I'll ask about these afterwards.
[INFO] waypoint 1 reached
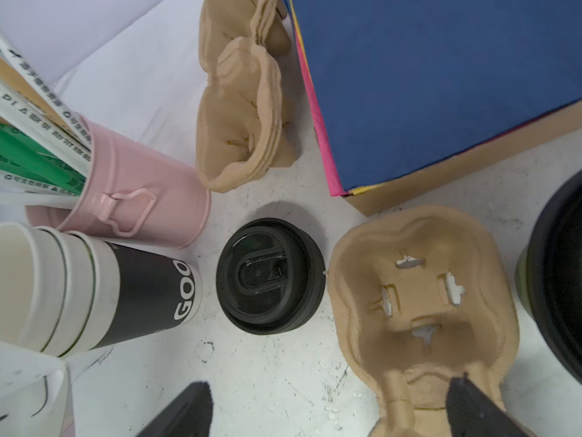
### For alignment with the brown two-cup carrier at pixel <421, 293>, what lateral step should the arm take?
Right: 7.0 centimetres

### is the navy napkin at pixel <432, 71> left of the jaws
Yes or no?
No

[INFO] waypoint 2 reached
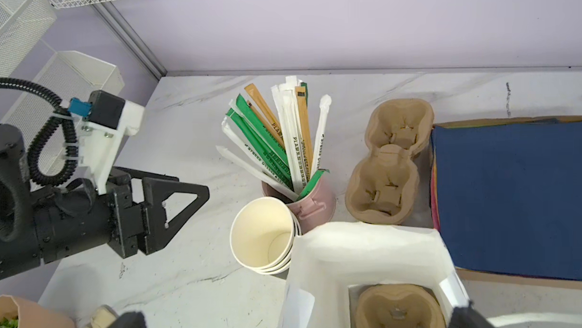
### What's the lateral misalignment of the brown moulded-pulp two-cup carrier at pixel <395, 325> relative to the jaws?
Right: 13.6 centimetres

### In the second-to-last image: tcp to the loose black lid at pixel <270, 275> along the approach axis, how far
12.5 centimetres

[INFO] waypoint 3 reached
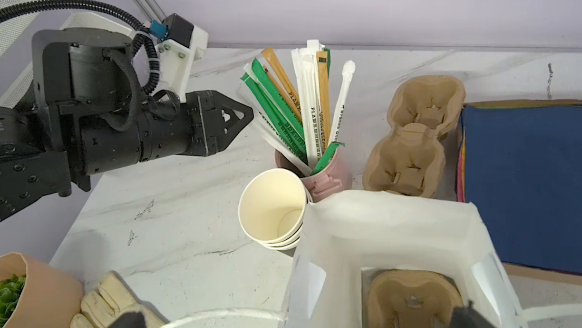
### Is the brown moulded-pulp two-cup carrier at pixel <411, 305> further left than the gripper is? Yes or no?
No

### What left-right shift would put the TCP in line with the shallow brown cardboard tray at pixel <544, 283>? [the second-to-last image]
Right: 30.2 centimetres

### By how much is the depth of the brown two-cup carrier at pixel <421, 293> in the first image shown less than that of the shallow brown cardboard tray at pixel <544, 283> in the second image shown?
17.2 centimetres

